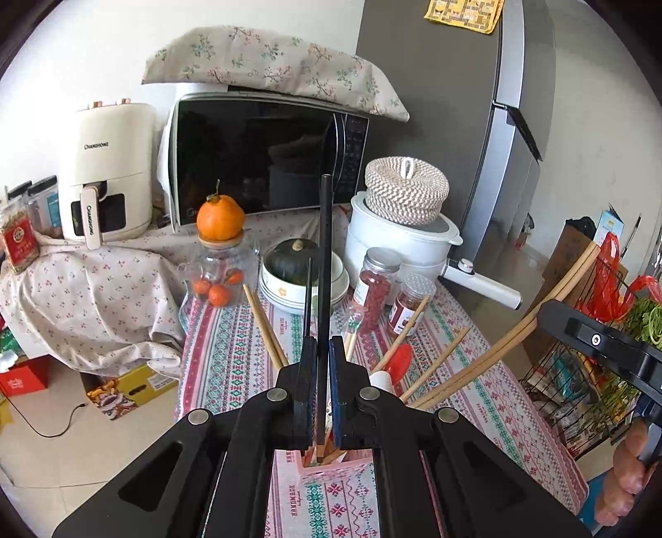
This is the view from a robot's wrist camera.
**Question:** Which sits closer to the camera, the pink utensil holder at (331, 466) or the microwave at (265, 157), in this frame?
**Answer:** the pink utensil holder

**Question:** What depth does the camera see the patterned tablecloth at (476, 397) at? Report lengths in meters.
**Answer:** 0.345 metres

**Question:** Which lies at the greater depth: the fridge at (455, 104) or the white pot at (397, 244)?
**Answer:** the fridge

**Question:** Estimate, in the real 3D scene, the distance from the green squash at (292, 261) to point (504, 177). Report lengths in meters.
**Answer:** 0.549 metres

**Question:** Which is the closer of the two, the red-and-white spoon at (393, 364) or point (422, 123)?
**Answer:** the red-and-white spoon at (393, 364)

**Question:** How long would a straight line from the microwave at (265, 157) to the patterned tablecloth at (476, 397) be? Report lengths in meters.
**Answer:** 0.600 metres

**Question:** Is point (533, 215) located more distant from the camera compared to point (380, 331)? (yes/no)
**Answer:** yes

